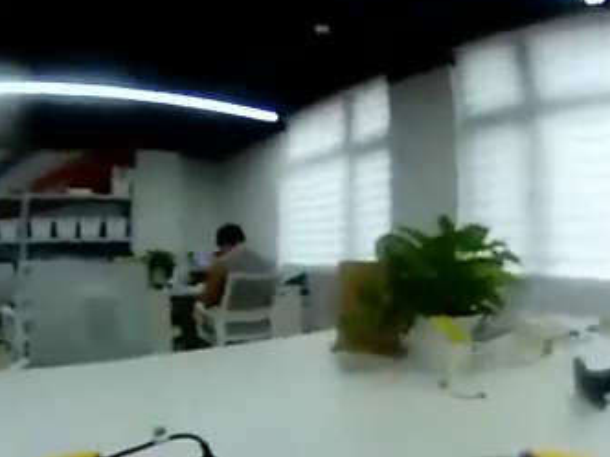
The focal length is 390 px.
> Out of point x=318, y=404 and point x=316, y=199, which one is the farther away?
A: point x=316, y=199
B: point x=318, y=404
A
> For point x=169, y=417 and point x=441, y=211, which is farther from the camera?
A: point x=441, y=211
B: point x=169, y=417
A
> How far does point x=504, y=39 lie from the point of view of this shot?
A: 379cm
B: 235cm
B
